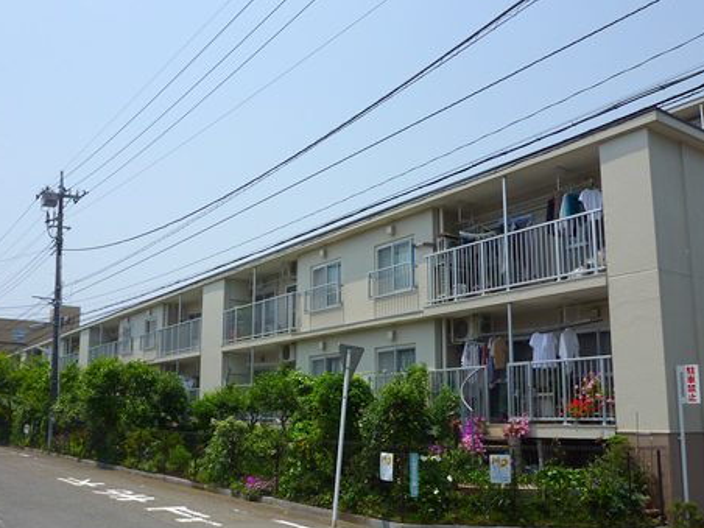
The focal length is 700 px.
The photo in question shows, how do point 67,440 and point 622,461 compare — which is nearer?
point 622,461

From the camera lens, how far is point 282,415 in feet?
57.7

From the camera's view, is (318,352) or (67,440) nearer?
(318,352)

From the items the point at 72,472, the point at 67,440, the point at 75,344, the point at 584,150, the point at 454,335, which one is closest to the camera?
the point at 584,150

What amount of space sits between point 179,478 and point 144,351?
14.4 m

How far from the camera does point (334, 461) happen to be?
42.1 feet

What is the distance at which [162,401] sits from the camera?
22.1 meters

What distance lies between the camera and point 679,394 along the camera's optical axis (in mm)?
11096

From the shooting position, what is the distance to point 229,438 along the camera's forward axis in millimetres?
15782

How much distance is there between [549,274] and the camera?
13894 mm

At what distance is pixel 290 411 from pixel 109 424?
930 cm

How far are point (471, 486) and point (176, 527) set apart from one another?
4815mm

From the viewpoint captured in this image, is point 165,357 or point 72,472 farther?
point 165,357

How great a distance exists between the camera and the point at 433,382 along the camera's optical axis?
1565cm

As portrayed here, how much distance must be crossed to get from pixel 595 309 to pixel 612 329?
200 cm

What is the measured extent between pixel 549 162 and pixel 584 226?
1.52 meters

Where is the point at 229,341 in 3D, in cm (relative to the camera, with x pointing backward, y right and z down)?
(-2445, -433, 276)

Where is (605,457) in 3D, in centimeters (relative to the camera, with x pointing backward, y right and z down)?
(-1120, 404, 309)

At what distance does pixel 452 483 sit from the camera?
37.6ft

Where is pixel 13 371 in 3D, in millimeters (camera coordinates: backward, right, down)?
(-39871, -19836, 6285)

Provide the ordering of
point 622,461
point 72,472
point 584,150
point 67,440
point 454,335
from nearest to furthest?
point 622,461 → point 584,150 → point 454,335 → point 72,472 → point 67,440

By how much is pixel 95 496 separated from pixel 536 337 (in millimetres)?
9832

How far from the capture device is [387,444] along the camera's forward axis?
39.4 feet
